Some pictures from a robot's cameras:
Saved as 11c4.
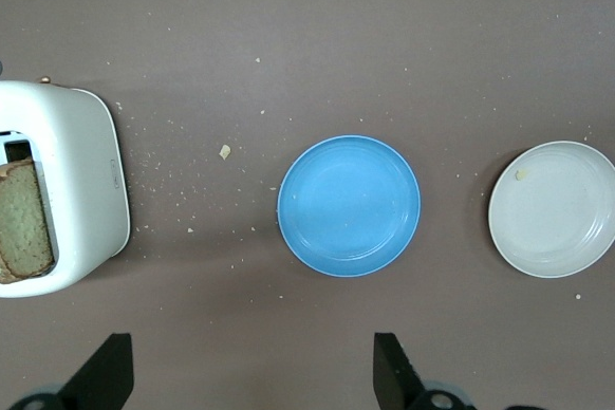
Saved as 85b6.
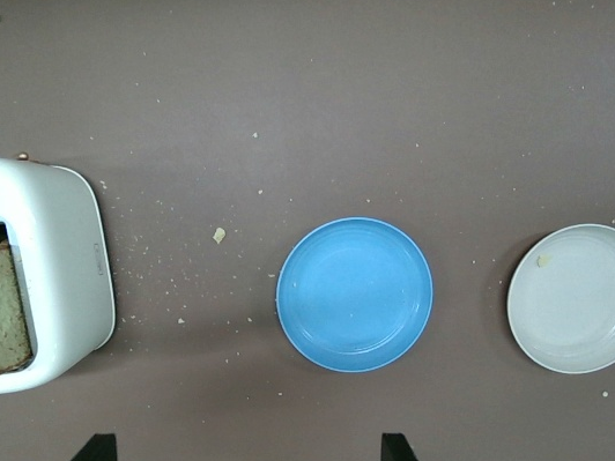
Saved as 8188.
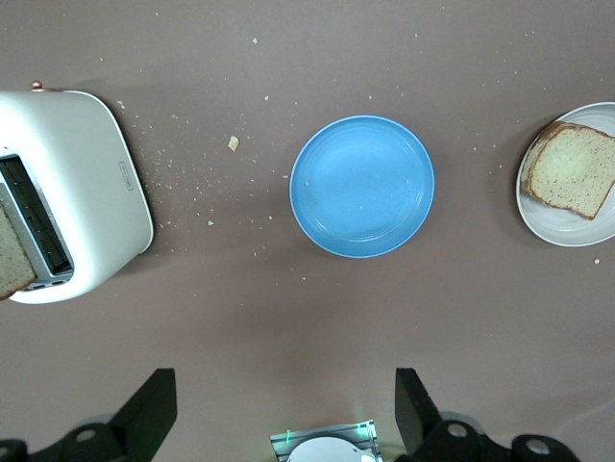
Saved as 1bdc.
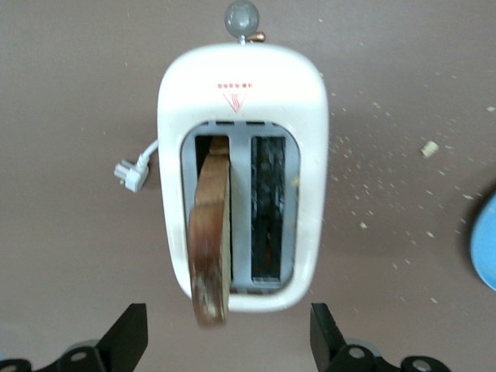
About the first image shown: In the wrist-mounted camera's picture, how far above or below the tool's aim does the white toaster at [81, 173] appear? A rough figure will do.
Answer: Up by 54 millimeters.
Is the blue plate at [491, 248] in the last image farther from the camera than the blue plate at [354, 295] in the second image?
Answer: No.
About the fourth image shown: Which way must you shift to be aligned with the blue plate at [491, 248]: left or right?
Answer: Right.
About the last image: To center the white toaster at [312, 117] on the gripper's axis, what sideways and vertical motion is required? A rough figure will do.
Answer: Right by 54 millimeters, then up by 110 millimeters.
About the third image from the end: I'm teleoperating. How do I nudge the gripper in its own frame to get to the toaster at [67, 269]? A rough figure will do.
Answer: Left by 199 millimeters, then up by 42 millimeters, then forward by 280 millimeters.
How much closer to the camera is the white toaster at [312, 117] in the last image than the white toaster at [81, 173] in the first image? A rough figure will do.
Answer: 215 millimeters.
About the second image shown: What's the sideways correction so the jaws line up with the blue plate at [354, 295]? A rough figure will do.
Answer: Right by 107 millimeters.
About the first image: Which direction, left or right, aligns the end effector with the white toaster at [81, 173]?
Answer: Left.
